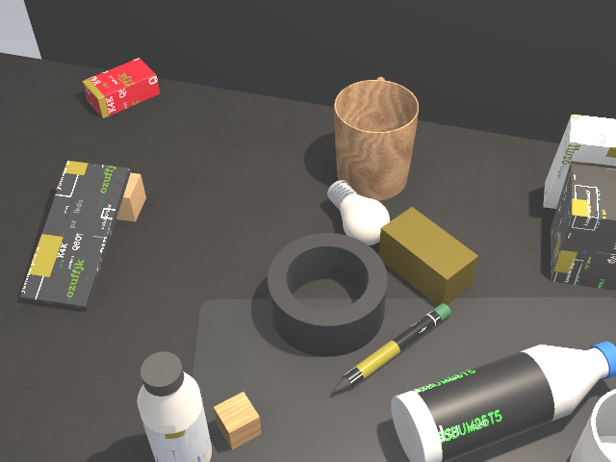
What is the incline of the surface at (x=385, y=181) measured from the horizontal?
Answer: 87°
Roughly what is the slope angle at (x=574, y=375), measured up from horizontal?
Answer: 39°
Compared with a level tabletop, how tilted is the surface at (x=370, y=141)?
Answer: 89°
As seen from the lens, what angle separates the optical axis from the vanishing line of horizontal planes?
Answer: 47°
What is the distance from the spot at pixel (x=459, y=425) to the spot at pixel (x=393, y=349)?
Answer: 11.7 cm
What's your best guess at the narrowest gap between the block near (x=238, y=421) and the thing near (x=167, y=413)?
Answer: 1.2 cm
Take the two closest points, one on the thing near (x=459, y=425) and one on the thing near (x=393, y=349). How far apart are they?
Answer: 4.6 cm
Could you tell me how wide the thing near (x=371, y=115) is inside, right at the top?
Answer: 8.4 cm
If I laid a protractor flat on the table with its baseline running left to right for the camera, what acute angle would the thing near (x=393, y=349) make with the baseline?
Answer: 39°
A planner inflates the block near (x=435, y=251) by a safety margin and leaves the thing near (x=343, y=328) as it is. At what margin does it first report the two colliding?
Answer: 2.7 cm
